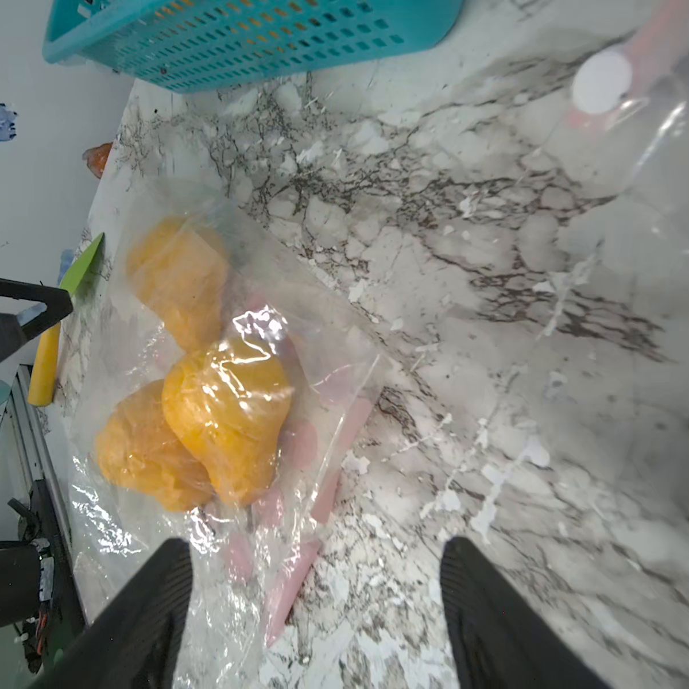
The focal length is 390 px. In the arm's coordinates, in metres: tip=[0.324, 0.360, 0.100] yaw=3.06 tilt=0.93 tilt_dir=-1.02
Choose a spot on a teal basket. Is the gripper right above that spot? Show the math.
Teal basket: at (189, 46)
Spot straight below the gripper: (439, 512)
Error right in the image ≈ -0.118 m
Error up in the image ≈ 0.255 m
Image right, in the arm's axes = (cos(yaw), sin(yaw)) = (cos(3.06), sin(3.06)) = (-0.997, 0.082)
Image up, in the arm's axes = (-sin(yaw), cos(yaw)) = (-0.082, -0.997)
Move = error right × image right + error up × image up = -0.118 × (-0.997, 0.082) + 0.255 × (-0.082, -0.997) = (0.097, -0.264) m
Target = tip + move = (0.324, 0.360) + (0.097, -0.264) = (0.421, 0.096) m
Distance to move = √(0.097² + (-0.264)²) = 0.281 m
Lined up (within 0.02 m)? 0.281 ≥ 0.02, so no
